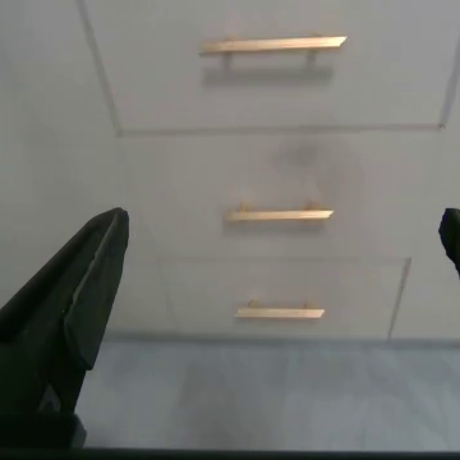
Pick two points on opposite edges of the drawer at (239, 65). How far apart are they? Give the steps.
Real size ≈ 37.7 cm
Opposite edges: (104, 65), (451, 65)
Apparent size = 451 - 104 = 347 px
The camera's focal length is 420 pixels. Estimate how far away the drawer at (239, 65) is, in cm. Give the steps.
Distance from the camera = focal length · real size / apparent size = 420 · 37.7 / 347 = 45.6 cm
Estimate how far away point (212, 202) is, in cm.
58.1
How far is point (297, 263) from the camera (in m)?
0.65
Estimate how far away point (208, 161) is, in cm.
53.7
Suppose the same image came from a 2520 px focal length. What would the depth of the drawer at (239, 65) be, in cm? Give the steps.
Distance from the camera = focal length · real size / apparent size = 2520 · 37.7 / 347 = 273.8 cm
